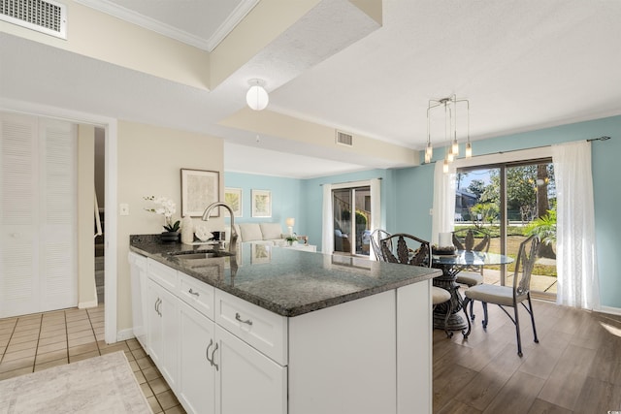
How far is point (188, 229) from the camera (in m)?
2.852
